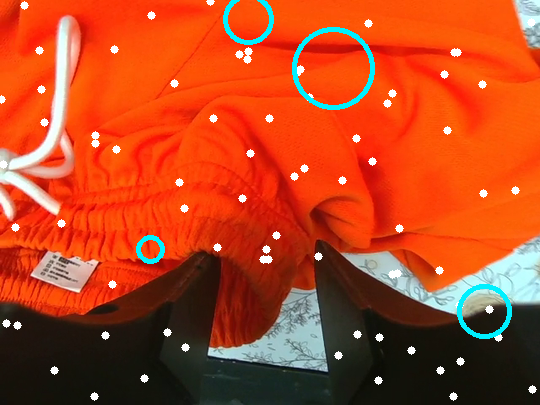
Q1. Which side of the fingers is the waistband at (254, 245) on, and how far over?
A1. 0.6 cm left

